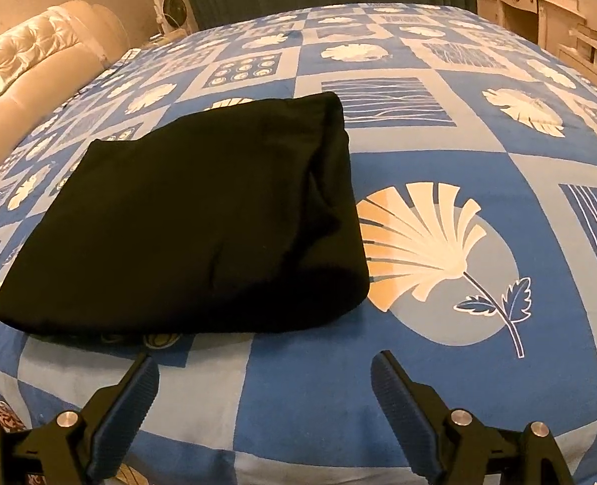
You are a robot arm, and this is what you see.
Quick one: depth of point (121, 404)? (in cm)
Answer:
Approx. 7.1 centimeters
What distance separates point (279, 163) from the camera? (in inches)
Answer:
Approx. 7.8 inches
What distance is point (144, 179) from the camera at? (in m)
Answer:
Approx. 0.227 meters
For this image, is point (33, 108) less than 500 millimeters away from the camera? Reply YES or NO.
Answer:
NO
